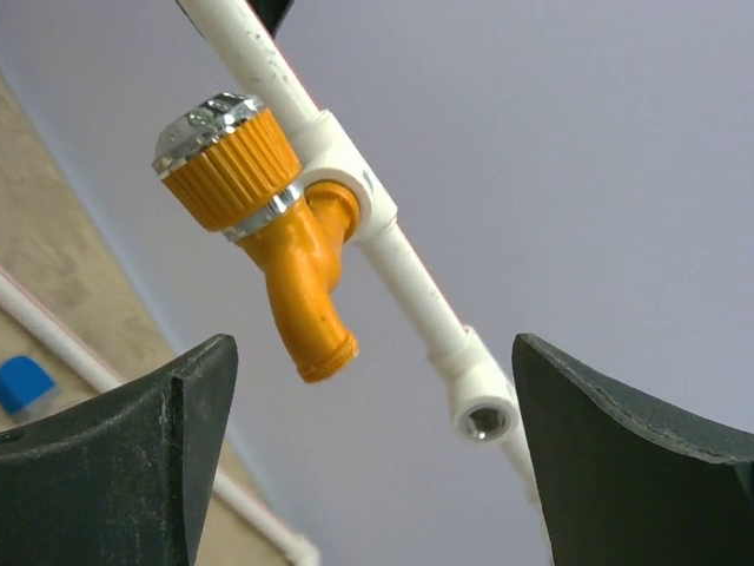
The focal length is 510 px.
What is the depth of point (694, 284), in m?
0.60
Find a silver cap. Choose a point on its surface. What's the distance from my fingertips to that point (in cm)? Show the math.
Where the fingertips would meet: at (373, 344), depth ≈ 15.0 cm
Silver cap: at (212, 120), depth ≈ 14.1 cm
Forward = object depth - fingertip depth = 14.1 - 15.0 = -0.9 cm
Right of the fingertips ≈ -4.4 cm
Down from the fingertips ≈ -6.2 cm
Distance = sqrt(forward^2 + right^2 + down^2) = sqrt((-0.9)^2 + (-4.4)^2 + (-6.2)^2) = 7.7 cm
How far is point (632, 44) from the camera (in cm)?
56.1
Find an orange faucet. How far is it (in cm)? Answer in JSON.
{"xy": [225, 159], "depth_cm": 14.2}
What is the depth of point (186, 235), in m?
0.70
